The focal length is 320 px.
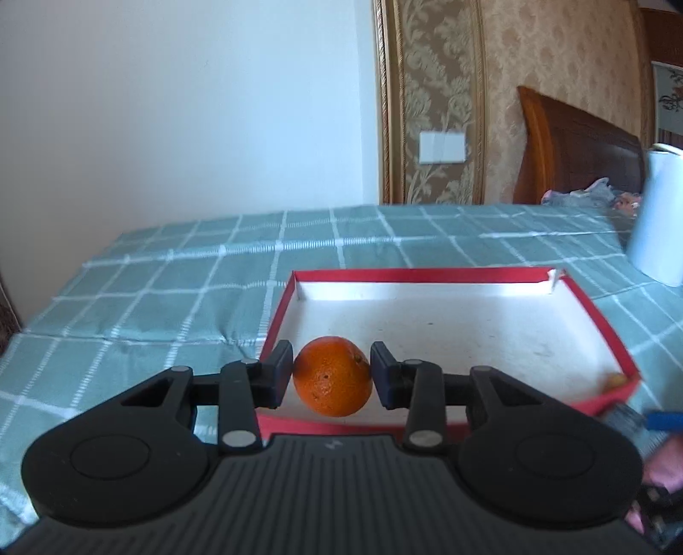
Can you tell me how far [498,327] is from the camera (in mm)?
282

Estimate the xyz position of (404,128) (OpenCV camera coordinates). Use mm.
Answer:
(191, -378, 774)

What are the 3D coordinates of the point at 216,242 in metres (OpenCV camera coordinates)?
(-0.193, -0.046, 0.501)

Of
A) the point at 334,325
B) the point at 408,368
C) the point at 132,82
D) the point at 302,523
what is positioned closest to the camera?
the point at 302,523

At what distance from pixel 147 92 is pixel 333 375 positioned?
0.81 metres

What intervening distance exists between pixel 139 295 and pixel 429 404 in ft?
1.31

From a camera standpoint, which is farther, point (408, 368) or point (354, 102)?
point (354, 102)

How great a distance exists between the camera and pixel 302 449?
5.7 centimetres

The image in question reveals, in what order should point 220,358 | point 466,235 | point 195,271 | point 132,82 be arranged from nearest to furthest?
1. point 220,358
2. point 195,271
3. point 466,235
4. point 132,82

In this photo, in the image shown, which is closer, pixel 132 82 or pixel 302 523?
pixel 302 523

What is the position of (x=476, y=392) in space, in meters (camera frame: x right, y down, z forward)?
(0.042, 0.036, 0.081)

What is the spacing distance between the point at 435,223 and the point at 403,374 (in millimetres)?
480

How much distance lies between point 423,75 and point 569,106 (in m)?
0.87

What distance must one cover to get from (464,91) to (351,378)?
3.145ft

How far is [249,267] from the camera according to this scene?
421 millimetres

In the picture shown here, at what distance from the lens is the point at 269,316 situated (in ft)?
1.05

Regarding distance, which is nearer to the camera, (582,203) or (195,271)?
(195,271)

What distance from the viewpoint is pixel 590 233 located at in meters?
0.50

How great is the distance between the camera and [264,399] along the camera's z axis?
9.8 centimetres

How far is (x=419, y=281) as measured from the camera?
1.077 ft

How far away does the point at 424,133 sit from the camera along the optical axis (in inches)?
31.52

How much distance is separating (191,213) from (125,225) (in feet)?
0.63

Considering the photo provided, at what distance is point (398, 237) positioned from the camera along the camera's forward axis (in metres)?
0.48
